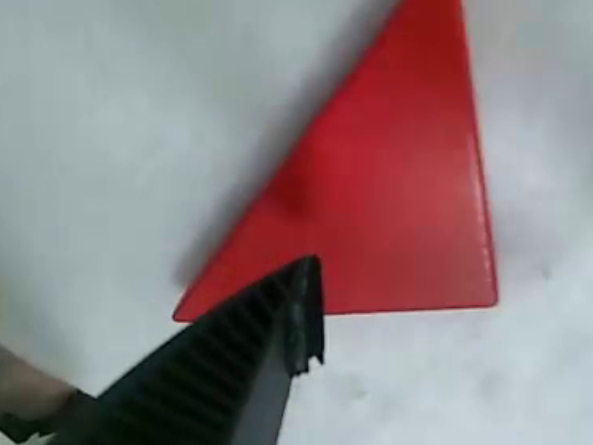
Identify the one closer to the camera: the red triangle at pixel <379, 183> or pixel <326, 359>. The red triangle at pixel <379, 183>.
How far into the scene is pixel <317, 218>, counting from the camera? 0.139 meters.
Is the camera more than 0.4 meters away from pixel <407, 442>? Write 1 for yes and 0 for no. 0
Please compute the straight-line distance between pixel <407, 442> and the red triangle at pixel <379, 183>. 0.071 meters.
If you stretched a string from pixel <62, 78> straight to pixel <315, 318>, how long would it be? 0.066 meters.
